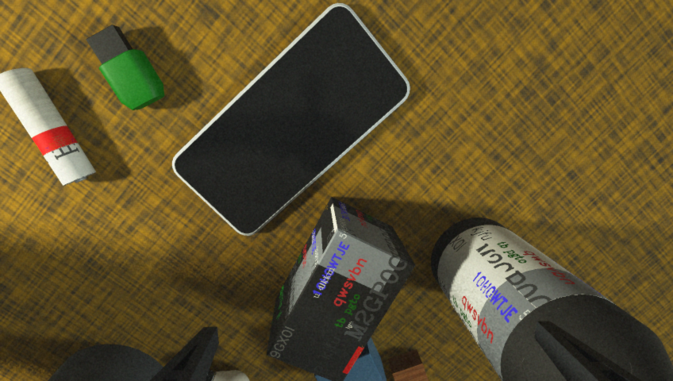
The box at (337,291) is at a depth of 19.4 cm.
Weighing the phone at (293,121) against the bottle at (528,294) for camera distance, the nearer is the bottle.
In the depth comparison of point (489,239) and point (540,264), the closer one is point (540,264).
The distance from the camera to the battery at (45,125) is 20.3 cm.
Looking at the plug at (126,69) and point (205,253), the camera sits closer to the plug at (126,69).
The estimated depth of the block at (408,367) from the camera is 26.5 cm.
